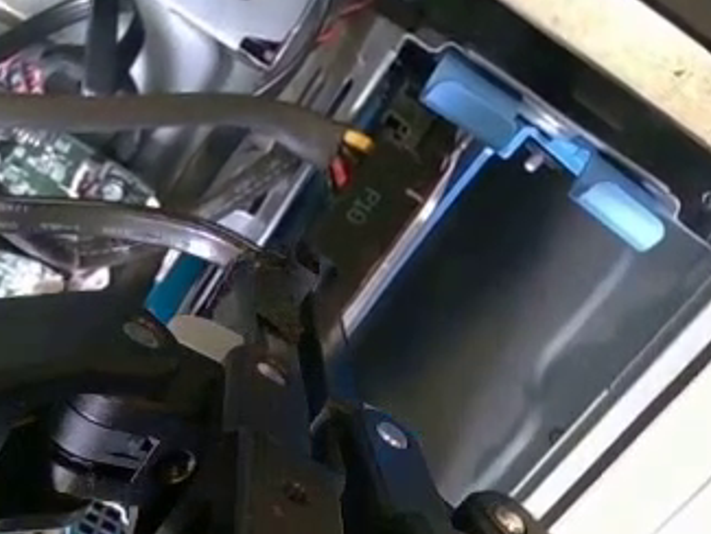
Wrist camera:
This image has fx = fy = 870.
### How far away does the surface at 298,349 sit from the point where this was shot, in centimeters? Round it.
It's 14 centimeters away.

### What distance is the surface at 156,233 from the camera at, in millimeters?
It's roughly 146 millimeters from the lens.

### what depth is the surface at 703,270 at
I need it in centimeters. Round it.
I'd say 16 centimeters.

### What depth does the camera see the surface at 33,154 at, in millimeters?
It's roughly 284 millimeters from the lens.

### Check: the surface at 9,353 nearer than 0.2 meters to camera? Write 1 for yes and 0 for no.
1

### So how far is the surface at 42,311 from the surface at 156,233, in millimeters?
Roughly 47 millimeters.

